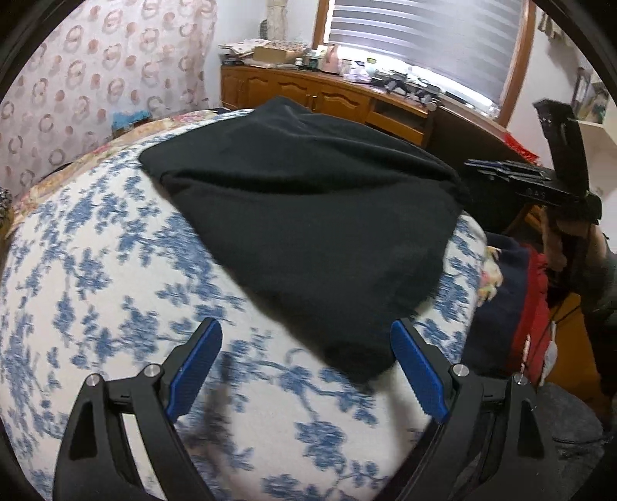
Query: depth check: point column 291, row 77 vs point column 187, row 126, which is farther
Format: JSON
Result: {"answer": "point column 291, row 77"}
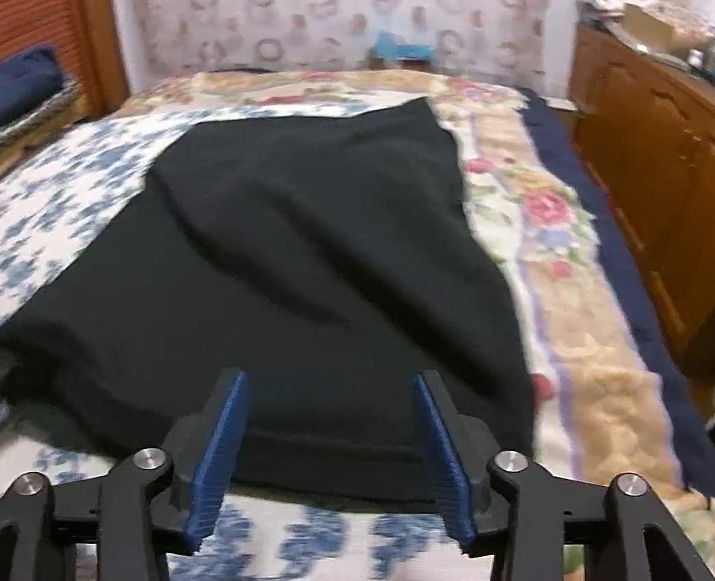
Query: depth check: point column 330, row 516 vs point column 37, row 237, which is farther
Format: JSON
Result: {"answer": "point column 37, row 237"}
